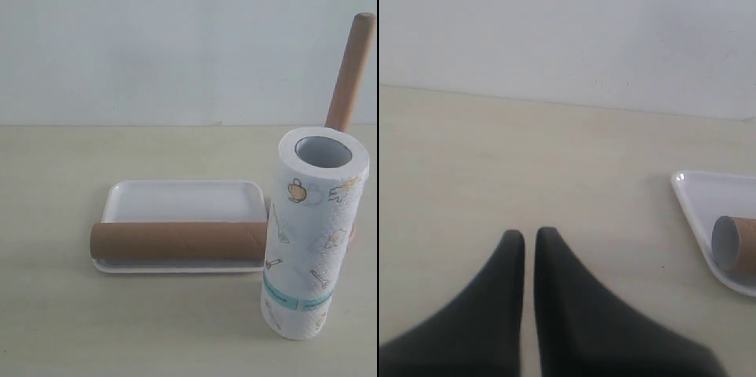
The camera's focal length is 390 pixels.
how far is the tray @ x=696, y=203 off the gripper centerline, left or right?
Right by 194 mm.
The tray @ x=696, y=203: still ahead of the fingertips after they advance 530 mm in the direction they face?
No.
